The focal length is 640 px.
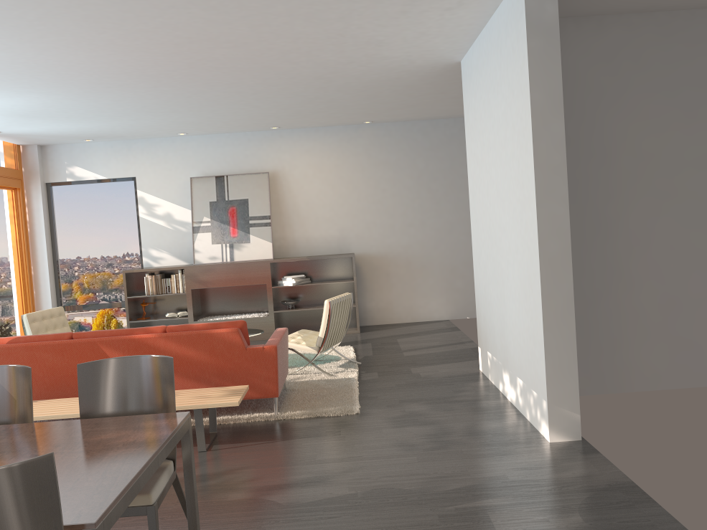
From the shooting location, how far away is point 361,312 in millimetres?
10027

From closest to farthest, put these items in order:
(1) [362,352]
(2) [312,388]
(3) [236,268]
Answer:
1. (2) [312,388]
2. (1) [362,352]
3. (3) [236,268]

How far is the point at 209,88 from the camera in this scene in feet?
22.4

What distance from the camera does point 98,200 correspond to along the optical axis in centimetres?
995

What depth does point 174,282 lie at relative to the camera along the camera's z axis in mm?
9325

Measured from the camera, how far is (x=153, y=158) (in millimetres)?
9854

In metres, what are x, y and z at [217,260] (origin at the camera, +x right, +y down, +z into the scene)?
(-2.04, -0.07, 9.59)

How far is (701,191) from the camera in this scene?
17.3 ft

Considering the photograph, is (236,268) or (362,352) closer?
(362,352)

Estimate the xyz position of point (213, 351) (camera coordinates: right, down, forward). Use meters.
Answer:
(-1.13, 0.70, 5.17)

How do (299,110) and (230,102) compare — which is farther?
(299,110)

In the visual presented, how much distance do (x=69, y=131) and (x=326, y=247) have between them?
13.1ft

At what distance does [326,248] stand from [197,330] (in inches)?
193

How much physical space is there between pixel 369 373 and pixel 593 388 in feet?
7.59

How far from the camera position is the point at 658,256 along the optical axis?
531 cm

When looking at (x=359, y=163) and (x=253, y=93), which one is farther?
(x=359, y=163)

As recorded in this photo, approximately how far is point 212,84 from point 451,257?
484 cm

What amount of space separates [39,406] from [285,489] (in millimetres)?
2233

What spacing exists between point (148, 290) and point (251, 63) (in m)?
4.57

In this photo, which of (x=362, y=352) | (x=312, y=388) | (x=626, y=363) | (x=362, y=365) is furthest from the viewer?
(x=362, y=352)

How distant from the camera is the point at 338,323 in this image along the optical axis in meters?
6.87

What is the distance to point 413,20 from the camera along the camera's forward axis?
5.00 metres

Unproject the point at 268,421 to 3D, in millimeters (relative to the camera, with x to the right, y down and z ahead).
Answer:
(-699, 1292, 5276)
